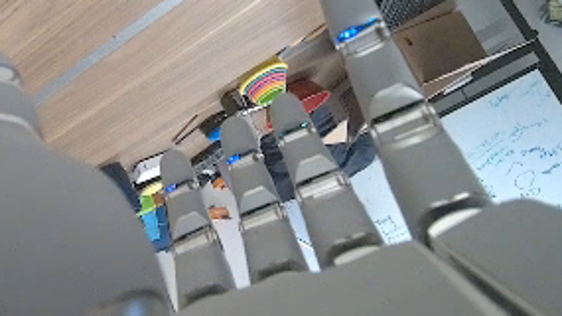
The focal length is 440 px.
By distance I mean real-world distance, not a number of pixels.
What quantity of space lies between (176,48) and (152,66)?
34mm

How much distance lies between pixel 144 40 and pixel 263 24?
16.9cm

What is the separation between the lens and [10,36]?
11.76 inches

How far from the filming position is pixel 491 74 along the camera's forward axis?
7.079ft

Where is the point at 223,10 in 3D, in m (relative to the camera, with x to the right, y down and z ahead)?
(-0.061, -0.140, 0.454)

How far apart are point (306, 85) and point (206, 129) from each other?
0.249m

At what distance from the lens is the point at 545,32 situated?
2.210m

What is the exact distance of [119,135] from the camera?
1.963 feet

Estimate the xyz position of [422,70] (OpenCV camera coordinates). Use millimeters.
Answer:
(297, -179, 1095)

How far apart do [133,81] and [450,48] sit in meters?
0.860

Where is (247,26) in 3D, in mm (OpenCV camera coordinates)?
(-42, -141, 520)

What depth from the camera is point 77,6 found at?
1.034 feet

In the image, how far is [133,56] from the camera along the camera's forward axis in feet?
1.401

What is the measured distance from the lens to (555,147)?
81.32 inches

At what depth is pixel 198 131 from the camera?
0.980m

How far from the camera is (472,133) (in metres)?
2.104

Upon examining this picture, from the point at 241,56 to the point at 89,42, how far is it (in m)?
0.249
